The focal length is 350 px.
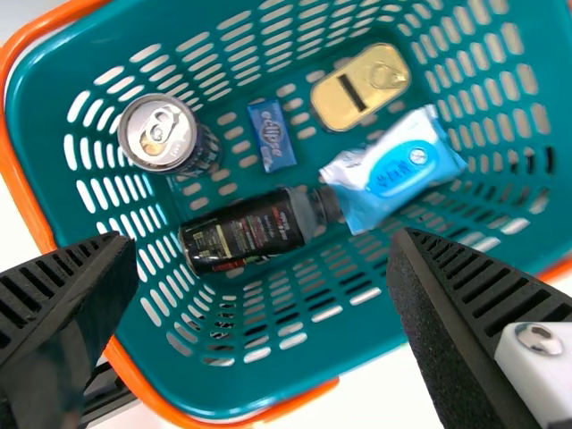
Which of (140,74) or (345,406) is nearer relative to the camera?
(140,74)

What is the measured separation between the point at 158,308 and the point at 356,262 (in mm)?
178

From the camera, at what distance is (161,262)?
32.4 cm

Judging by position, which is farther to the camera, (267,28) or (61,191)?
(267,28)

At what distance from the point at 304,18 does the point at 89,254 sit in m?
0.263

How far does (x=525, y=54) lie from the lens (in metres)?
0.267

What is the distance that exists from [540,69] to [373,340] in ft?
0.783

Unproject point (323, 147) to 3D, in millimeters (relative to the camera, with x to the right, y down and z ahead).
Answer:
(42, -69, 394)

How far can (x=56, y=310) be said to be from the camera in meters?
0.078

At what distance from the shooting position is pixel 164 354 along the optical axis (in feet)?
0.826

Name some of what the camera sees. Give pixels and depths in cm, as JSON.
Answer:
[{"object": "gold-topped tin", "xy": [362, 87], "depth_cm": 34.8}, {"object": "blue-and-white packet", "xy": [398, 171], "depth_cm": 35.3}, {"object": "small blue pack", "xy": [270, 134], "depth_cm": 37.0}, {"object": "dark bottle", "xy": [246, 234], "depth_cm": 33.6}]

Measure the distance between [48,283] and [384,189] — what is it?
1.032ft

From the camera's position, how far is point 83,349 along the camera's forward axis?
0.083m

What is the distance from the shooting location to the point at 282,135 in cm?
37.2

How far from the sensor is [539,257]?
0.228 meters

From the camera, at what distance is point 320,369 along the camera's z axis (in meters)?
0.222

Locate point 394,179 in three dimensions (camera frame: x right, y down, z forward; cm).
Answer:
(11.0, -3.0, 35.3)

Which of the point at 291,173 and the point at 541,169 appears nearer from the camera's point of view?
the point at 541,169
